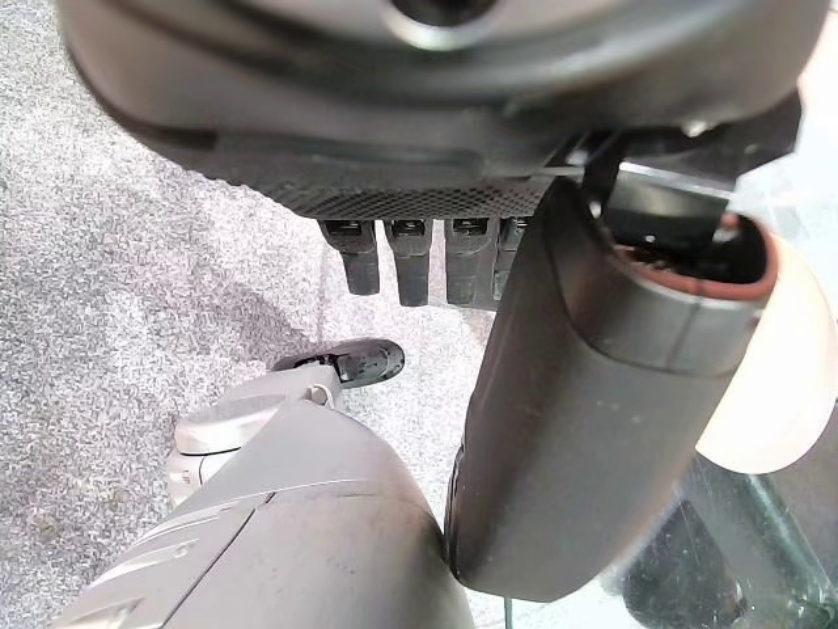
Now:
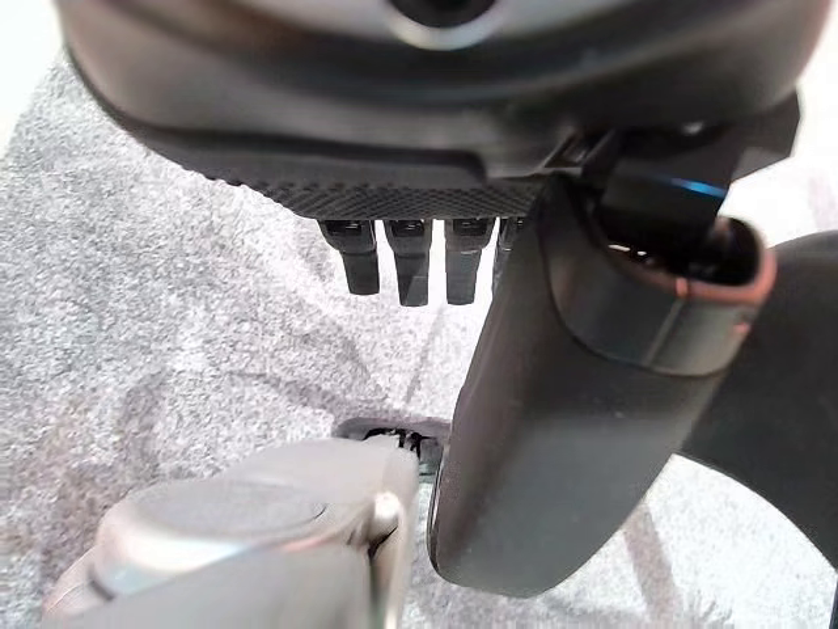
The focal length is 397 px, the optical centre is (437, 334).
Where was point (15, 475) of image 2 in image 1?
[24, 485]
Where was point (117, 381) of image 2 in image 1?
[73, 391]
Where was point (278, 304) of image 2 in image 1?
[183, 289]
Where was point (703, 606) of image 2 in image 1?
hidden
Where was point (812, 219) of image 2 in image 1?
hidden
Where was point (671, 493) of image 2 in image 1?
hidden
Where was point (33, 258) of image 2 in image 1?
out of view
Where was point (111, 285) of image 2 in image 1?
[29, 315]
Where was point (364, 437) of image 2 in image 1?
[294, 369]
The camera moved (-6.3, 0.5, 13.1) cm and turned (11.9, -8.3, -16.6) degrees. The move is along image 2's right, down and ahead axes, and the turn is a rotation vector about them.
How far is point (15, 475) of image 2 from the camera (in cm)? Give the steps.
Same point in image 1: (24, 485)
Lens distortion: small
Without the rotation = (24, 485) rotated by (-11.9, 8.3, 16.6) degrees = (73, 445)
Shift in x = 73 − 15 = 58 px
Pixels from centre = 73 − 437 = -364 px
Depth = (focal length × move right − pixels from centre × move ahead) ÷ shift = (397 × (-6.3) − (-364) × 13.1) ÷ 58 = (-2501.1 − (-4768.4)) ÷ 58 = 2267.3 ÷ 58 = 39.1 cm
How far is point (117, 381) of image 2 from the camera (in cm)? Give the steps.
Same point in image 1: (73, 391)
Lens distortion: small
Without the rotation = (73, 391) rotated by (-11.9, 8.3, 16.6) degrees = (148, 375)
Shift in x = 148 − 117 = 31 px
Pixels from centre = 148 − 437 = -289 px
Depth = (focal length × move right − pixels from centre × move ahead) ÷ shift = (397 × (-6.3) − (-289) × 13.1) ÷ 31 = (-2501.1 − (-3785.9)) ÷ 31 = 1284.8 ÷ 31 = 41.4 cm
